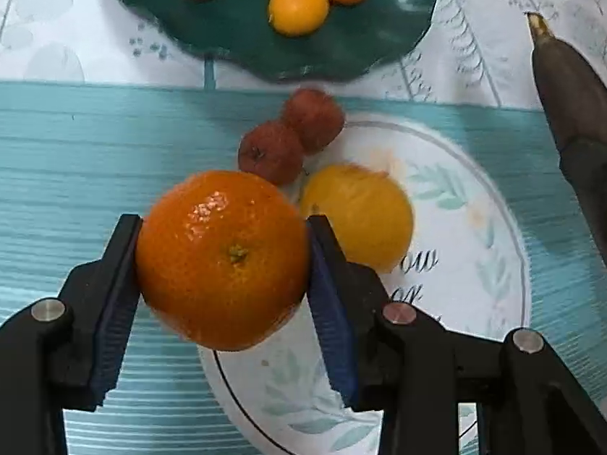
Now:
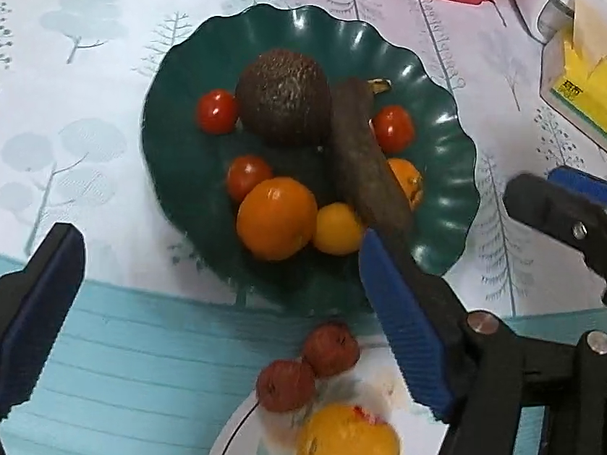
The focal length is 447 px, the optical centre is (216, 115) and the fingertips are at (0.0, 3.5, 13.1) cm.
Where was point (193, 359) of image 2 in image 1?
[165, 145]
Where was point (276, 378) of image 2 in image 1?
[258, 140]
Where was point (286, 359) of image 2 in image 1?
[265, 121]
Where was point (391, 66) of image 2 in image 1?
out of view
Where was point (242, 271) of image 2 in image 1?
[205, 42]
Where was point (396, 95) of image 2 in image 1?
out of view
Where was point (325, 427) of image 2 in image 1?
[323, 188]
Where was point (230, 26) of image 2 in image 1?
out of view
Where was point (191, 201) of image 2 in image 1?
out of view
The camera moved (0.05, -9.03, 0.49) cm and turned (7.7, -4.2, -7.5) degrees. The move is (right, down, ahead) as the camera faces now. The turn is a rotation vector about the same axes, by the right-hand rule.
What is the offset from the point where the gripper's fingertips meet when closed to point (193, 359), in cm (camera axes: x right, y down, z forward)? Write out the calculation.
Same point in image 1: (165, 145)
Lens distortion: too large to triangulate
Depth: about 21.8 cm
Right of the camera: about -1.3 cm
Down from the camera: about 13.3 cm
From the fingertips = (right, down, depth) - fingertips = (-1.3, 13.3, 21.8) - (0.0, 3.5, 13.1) = (-1.3, 9.8, 8.7) cm
Is that point where the fingertips would close? no
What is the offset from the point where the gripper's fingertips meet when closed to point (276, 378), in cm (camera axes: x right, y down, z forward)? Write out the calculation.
Same point in image 1: (258, 140)
Lens distortion: too large to triangulate
Depth: about 19.6 cm
Right of the camera: about 3.0 cm
Down from the camera: about 13.2 cm
From the fingertips = (right, down, depth) - fingertips = (3.0, 13.2, 19.6) - (0.0, 3.5, 13.1) = (3.0, 9.7, 6.5) cm
Is that point where the fingertips would close? no
